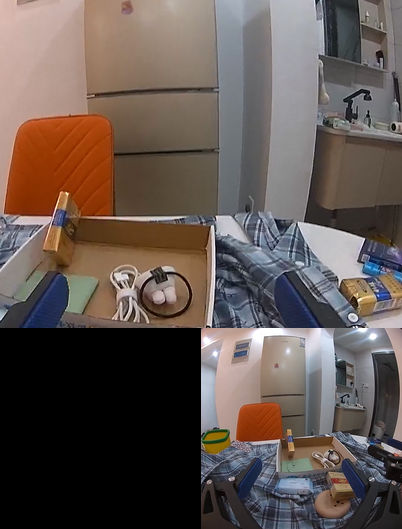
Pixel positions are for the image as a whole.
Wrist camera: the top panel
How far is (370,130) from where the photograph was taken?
4.503 feet

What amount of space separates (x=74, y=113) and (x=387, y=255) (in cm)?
158.9

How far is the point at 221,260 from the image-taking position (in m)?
0.339

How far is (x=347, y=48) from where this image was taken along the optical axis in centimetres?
150.8

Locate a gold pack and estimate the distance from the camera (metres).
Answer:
[374, 294], 0.245 metres

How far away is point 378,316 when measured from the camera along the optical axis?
0.784 ft

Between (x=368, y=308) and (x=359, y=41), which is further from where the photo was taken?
(x=359, y=41)

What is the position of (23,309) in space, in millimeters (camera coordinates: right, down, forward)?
(-59, 48, 70)

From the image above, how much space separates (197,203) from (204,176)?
12.1 cm

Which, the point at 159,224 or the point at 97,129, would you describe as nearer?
the point at 159,224

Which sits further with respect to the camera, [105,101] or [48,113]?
[48,113]

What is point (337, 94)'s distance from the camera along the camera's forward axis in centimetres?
162.6

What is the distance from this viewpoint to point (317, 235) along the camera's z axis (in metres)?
0.433

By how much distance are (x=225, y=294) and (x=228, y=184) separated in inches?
56.72

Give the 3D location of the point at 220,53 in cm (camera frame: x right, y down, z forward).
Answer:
(12.3, -64.0, 153.6)

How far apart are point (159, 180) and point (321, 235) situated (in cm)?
77.8

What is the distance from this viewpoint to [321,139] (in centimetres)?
130.8

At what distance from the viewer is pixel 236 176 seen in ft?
5.658
